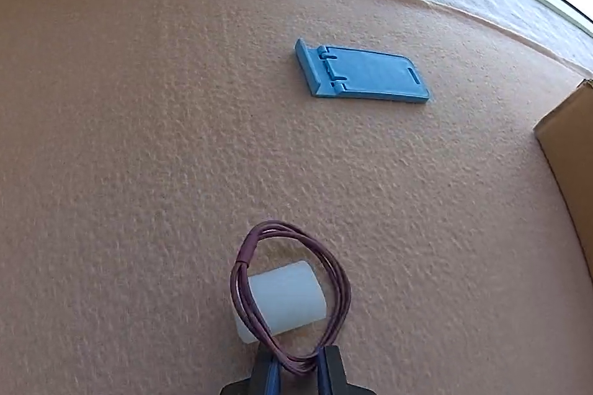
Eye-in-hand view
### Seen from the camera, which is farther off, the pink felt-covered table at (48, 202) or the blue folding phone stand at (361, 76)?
The blue folding phone stand is farther.

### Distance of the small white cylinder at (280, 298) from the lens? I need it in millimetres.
Approximately 127 millimetres.

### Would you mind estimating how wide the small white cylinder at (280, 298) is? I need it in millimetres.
That'd be about 23 millimetres.

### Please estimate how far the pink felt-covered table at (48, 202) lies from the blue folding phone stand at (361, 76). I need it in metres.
It comes to 0.161 metres.

